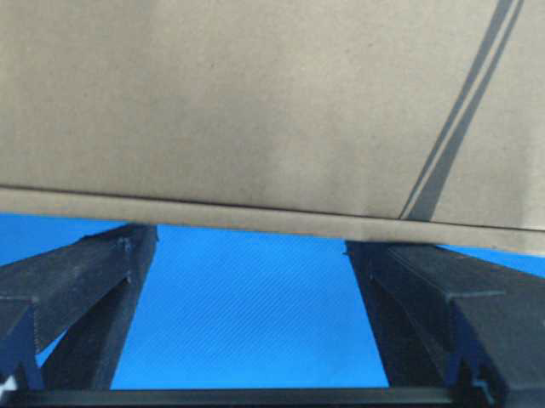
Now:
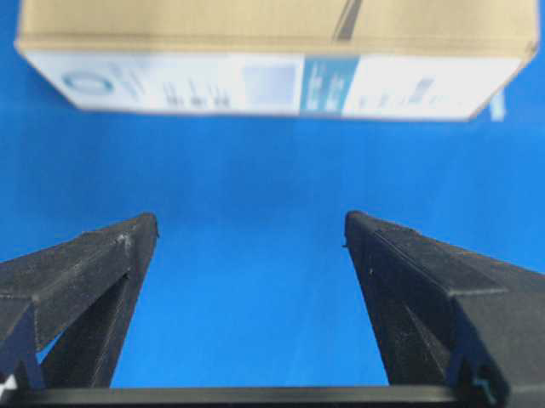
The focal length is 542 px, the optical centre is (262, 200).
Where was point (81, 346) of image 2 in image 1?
on the gripper
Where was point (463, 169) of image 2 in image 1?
hidden
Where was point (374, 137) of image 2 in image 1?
hidden
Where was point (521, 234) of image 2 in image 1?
out of view
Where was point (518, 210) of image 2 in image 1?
out of view
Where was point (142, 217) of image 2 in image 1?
moved
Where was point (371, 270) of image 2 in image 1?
on the gripper
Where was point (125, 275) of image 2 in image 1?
on the gripper
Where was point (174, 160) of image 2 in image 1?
hidden
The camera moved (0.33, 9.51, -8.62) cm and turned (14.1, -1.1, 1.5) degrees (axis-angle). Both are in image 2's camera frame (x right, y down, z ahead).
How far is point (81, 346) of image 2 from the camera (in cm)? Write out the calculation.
Same point in image 1: it moves with the camera, so can't triangulate
Depth ≈ 12.9 cm
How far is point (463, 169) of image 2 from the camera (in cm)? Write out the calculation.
Same point in image 1: hidden, so can't triangulate
Depth ≈ 27.5 cm
